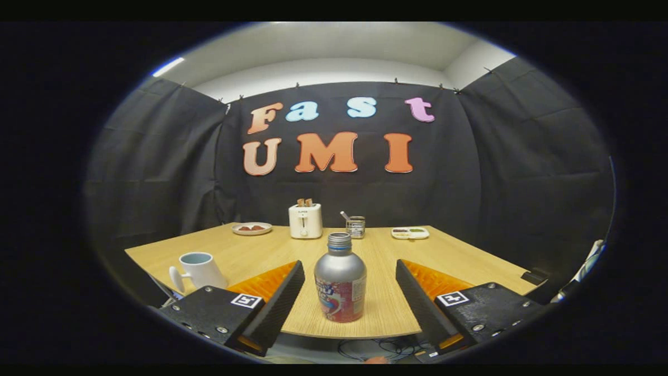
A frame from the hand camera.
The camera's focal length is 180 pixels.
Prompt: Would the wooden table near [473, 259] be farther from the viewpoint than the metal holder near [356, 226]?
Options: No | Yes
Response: No

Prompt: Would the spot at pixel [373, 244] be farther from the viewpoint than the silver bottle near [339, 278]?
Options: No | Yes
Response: Yes

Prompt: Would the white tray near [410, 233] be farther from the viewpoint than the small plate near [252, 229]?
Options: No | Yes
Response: No

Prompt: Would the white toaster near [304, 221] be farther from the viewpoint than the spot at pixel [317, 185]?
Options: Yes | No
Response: No

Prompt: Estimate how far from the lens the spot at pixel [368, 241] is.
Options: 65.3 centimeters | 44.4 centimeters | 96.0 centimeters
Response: 65.3 centimeters

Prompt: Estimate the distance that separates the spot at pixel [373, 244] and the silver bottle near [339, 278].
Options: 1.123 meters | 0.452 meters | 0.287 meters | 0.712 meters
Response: 0.452 meters

